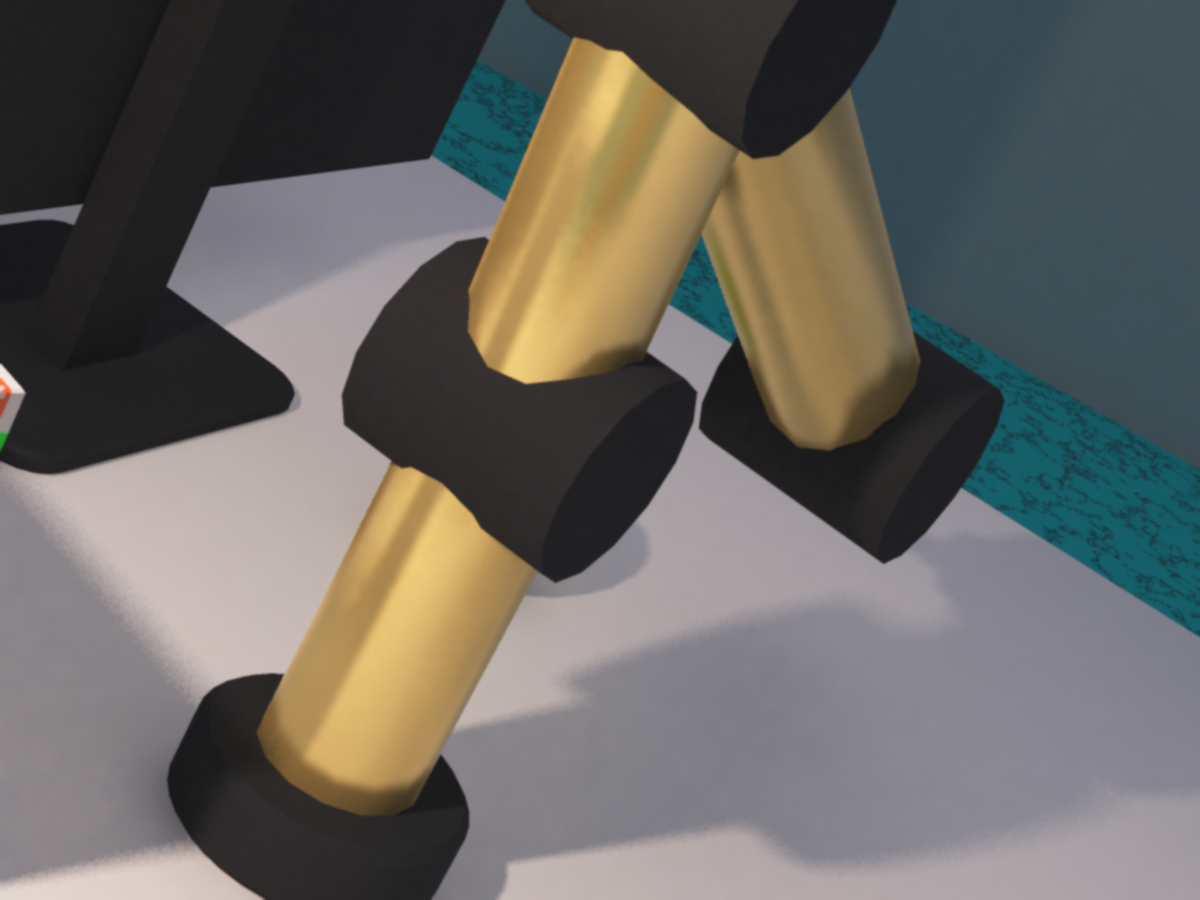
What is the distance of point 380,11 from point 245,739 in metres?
0.479

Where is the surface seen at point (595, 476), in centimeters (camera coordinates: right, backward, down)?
(-0.2, -90.4, 0.9)

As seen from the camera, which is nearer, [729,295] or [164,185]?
[729,295]

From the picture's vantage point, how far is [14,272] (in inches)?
50.92

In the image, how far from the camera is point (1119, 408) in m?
4.260

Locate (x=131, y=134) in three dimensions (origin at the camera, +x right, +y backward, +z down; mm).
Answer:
(-208, -1190, -140)

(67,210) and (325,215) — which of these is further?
(325,215)

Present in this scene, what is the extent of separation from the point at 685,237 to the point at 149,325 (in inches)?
19.51

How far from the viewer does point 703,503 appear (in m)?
1.464

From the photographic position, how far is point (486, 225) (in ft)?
5.536

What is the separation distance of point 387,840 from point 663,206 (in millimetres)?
262

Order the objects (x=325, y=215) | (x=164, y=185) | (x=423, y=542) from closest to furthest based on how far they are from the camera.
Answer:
(x=423, y=542) < (x=164, y=185) < (x=325, y=215)

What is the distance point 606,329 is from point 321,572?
0.345m

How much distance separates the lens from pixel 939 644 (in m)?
1.446

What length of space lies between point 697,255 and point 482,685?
2878 millimetres

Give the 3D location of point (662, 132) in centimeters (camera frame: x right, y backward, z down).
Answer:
(2.0, -85.1, -10.1)

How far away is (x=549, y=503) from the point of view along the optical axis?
2.932 feet

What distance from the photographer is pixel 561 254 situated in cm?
87.8

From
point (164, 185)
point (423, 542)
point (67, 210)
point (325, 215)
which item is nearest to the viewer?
point (423, 542)

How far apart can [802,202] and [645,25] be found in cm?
11.4

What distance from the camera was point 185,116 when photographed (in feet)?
3.890

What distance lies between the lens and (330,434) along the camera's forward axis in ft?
4.343
